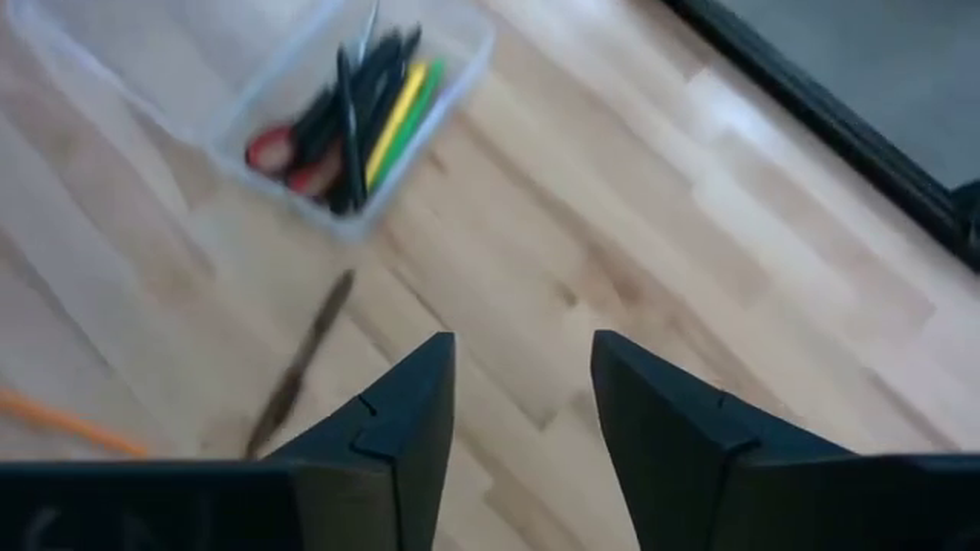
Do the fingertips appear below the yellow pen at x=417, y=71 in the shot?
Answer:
yes
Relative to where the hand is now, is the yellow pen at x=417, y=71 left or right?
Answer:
left
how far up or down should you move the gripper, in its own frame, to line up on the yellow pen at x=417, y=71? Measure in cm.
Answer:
6.9 up
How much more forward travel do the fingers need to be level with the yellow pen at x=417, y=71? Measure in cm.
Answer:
34.1
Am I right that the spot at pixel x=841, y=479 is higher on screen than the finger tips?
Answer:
no
